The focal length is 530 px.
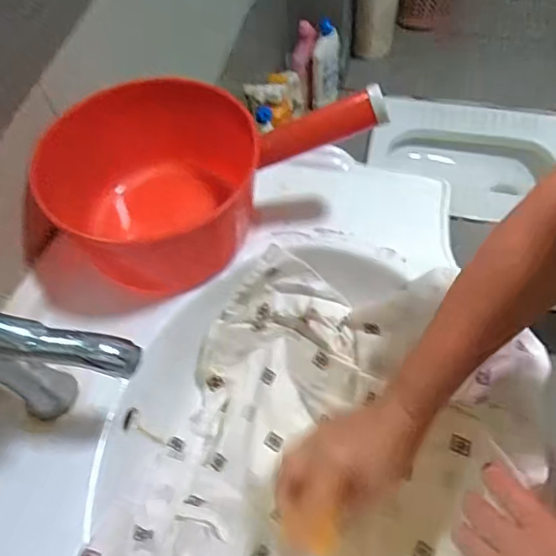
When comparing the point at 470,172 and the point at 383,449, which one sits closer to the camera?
the point at 383,449

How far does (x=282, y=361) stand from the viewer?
1.861 ft

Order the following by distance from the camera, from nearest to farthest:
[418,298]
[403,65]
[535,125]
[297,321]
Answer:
[418,298]
[297,321]
[535,125]
[403,65]

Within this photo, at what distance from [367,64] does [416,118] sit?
13.51 inches

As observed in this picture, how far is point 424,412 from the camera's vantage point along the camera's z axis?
38.9 centimetres

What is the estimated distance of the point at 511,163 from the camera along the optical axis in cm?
137.1

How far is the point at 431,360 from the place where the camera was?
39.7 centimetres

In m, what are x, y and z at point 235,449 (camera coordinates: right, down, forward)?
(-0.044, 0.177, 0.546)

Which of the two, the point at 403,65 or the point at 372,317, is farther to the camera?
the point at 403,65

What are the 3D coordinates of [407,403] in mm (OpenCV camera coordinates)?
(96, 93, 392)

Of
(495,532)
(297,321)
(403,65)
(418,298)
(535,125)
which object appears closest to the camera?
(495,532)

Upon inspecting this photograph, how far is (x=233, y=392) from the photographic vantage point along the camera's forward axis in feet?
1.85

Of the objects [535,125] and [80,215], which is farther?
[535,125]

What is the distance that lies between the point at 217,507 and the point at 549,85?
6.085ft

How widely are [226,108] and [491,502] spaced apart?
406mm

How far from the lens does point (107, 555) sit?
39.8 centimetres

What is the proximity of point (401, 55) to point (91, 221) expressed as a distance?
135.7 centimetres

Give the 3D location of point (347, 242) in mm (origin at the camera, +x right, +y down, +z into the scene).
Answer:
(69, -36, 528)

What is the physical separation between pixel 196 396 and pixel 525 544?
33.1 centimetres

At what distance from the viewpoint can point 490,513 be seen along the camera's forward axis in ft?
1.23

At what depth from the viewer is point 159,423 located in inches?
20.98

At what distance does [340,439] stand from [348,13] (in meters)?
1.27

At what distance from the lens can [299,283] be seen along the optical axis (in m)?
0.55
